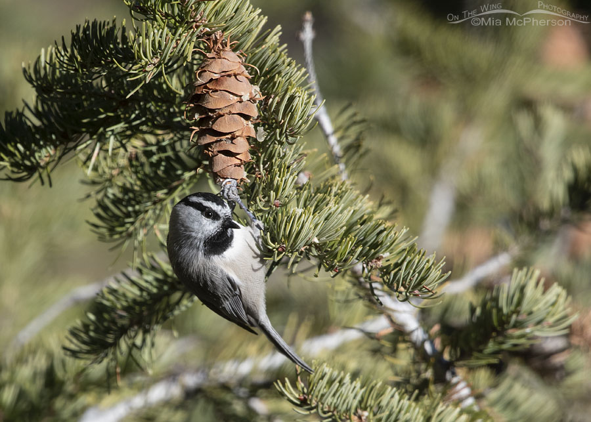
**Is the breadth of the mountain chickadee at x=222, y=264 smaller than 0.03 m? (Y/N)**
N

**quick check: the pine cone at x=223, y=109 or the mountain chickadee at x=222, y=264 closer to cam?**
the pine cone

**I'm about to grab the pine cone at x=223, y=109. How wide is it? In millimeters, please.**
31 mm

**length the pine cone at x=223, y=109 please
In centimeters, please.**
6.3 cm

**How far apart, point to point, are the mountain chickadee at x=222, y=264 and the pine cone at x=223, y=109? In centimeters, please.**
9.9 cm

